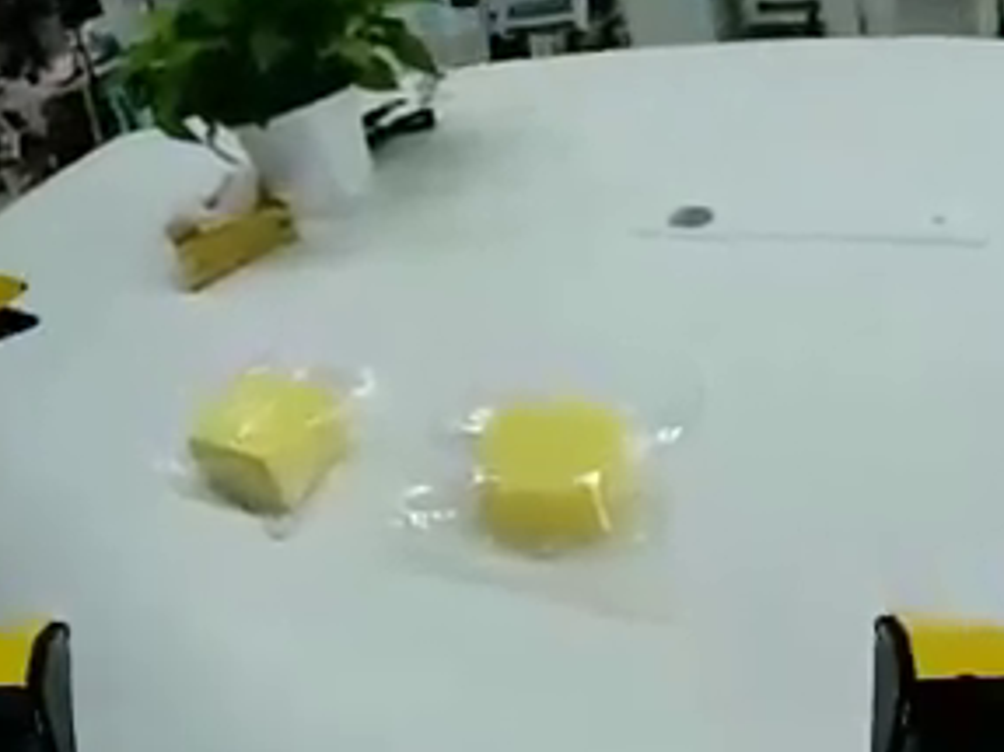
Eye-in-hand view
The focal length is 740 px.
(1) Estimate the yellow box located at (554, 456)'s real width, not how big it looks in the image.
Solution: 7.8 cm
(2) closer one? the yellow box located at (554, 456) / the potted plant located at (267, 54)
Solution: the yellow box
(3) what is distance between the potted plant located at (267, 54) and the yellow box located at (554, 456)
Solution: 52.3 cm
